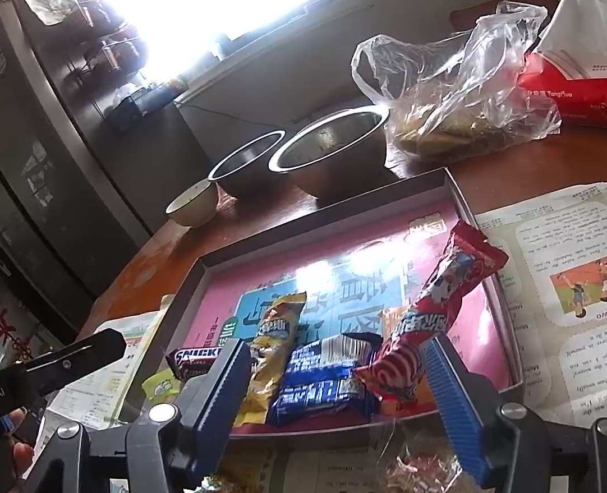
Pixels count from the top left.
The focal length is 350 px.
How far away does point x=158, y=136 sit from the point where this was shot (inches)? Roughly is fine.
Maybe 48 inches.
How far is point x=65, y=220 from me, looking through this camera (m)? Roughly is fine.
Its depth is about 1.02 meters.
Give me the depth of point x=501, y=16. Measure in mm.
Close to 182 millimeters.
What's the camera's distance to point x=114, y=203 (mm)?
Looks like 962 millimeters.
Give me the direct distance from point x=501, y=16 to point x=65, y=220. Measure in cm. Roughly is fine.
About 131 centimeters.
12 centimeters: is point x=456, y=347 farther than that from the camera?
yes
